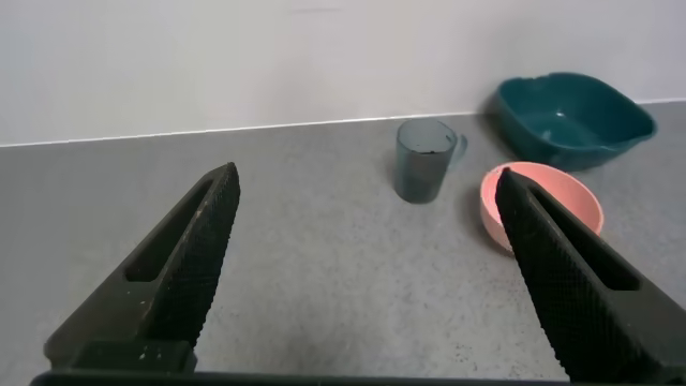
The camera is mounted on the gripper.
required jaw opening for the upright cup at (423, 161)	8.1 cm
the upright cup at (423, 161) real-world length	12.7 cm
